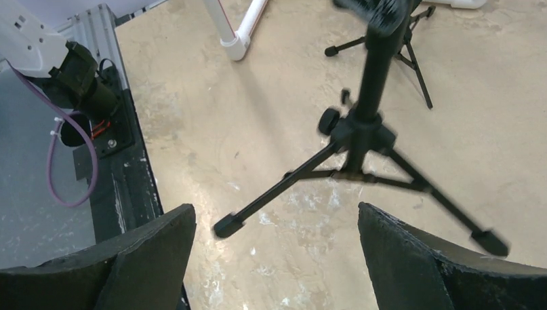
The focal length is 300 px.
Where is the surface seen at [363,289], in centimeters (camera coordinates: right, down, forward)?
(11.1, 16.5, 35.7)

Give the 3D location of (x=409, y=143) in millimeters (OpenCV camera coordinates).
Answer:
(194, -16, 414)

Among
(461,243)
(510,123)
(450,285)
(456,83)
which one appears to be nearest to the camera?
(450,285)

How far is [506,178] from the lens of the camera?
369 mm

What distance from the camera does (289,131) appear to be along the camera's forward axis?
465 millimetres

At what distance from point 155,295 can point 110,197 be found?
1.461ft

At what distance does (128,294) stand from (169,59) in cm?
57.7

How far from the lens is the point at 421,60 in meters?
0.462

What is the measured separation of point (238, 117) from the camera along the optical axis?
49.6 centimetres

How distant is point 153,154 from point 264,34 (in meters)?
0.297

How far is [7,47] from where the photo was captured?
14.68 inches

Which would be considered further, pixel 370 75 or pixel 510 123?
pixel 510 123

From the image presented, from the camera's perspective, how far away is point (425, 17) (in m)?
0.492

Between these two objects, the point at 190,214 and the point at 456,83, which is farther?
the point at 456,83

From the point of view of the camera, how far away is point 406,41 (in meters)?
0.412

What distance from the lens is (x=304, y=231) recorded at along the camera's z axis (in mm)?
400

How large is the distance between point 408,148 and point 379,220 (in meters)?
0.334

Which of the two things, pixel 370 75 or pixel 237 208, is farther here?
pixel 237 208

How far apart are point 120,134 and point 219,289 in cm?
32.2

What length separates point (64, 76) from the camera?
16.88 inches

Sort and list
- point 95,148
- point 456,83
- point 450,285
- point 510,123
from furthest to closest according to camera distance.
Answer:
point 95,148, point 456,83, point 510,123, point 450,285

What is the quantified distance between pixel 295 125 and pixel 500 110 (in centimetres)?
29.2

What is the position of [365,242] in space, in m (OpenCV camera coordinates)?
(0.042, 0.040, 0.133)
